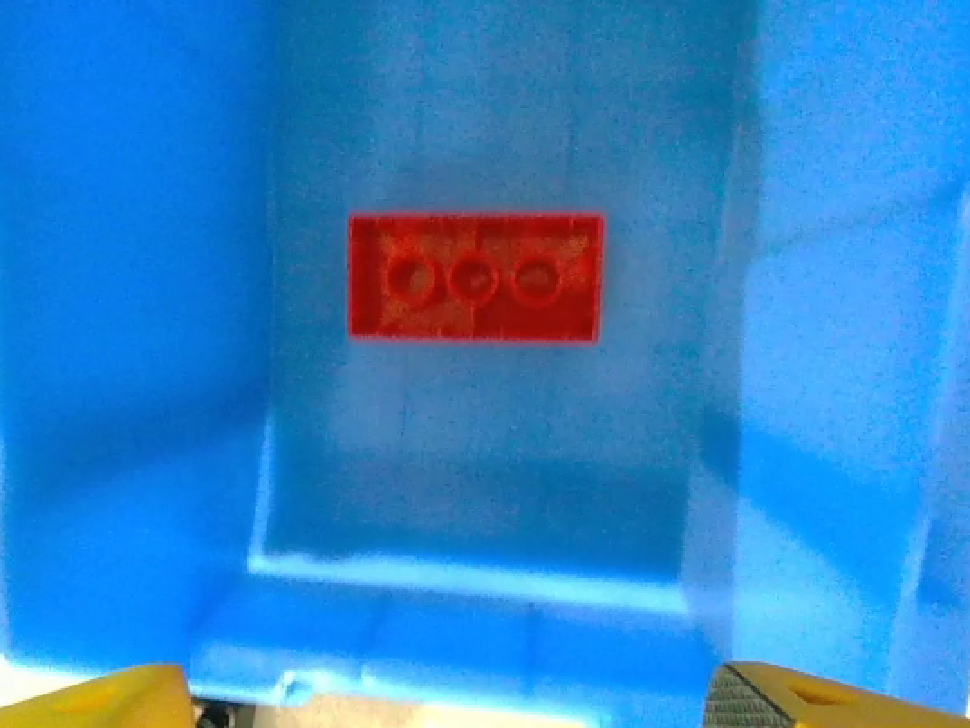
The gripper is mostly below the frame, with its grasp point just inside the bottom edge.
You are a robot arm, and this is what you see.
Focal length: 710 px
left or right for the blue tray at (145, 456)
Left.
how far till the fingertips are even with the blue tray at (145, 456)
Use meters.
0.07 meters.
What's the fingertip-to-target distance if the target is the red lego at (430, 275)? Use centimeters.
12 centimeters.
